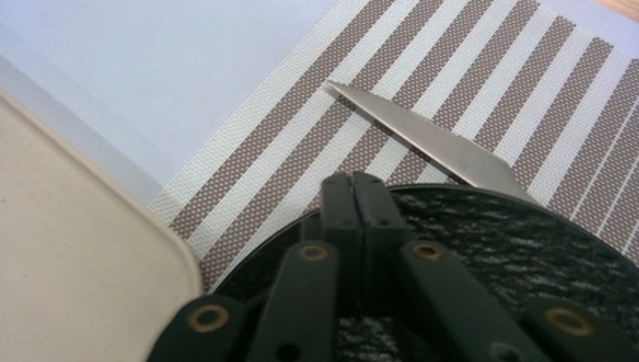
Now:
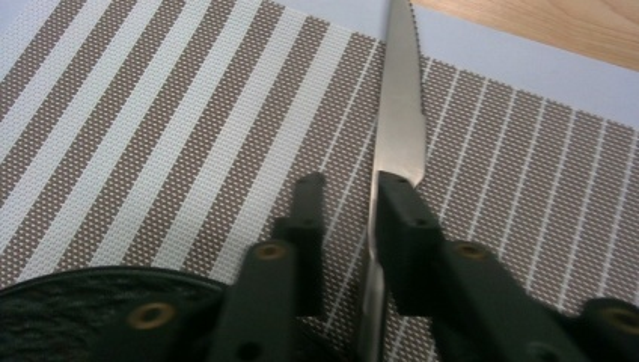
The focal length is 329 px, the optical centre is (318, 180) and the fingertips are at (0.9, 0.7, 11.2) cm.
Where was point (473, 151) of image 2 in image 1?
out of view
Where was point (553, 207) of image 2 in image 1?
out of view
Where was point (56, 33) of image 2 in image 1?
[375, 15]
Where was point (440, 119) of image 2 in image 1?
out of view
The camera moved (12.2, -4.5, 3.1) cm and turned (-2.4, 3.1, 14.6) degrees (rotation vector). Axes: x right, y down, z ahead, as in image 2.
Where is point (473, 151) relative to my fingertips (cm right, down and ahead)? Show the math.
Same point in image 1: out of view, so can't triangulate
Depth by eye ≈ 13.7 cm
Right of the camera = (x - centre x) × depth / focal length = (473 - 318) × 13.7 / 329 = 6.5 cm
Down from the camera = (y - centre y) × depth / focal length = (151 - 180) × 13.7 / 329 = -1.2 cm
Offset = (right, down, depth) - fingertips = (6.5, -1.2, 13.7) - (0.9, 0.7, 11.2) = (5.6, -1.9, 2.5) cm
Between the fingers? no
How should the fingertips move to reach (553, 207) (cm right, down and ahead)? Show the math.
Same point in image 1: out of view, so can't triangulate
Depth by eye ≈ 13.1 cm
Right of the camera = (x - centre x) × depth / focal length = (553 - 318) × 13.1 / 329 = 9.4 cm
Down from the camera = (y - centre y) × depth / focal length = (207 - 180) × 13.1 / 329 = 1.1 cm
Offset = (right, down, depth) - fingertips = (9.4, 1.1, 13.1) - (0.9, 0.7, 11.2) = (8.5, 0.4, 1.9) cm
Between the fingers? no
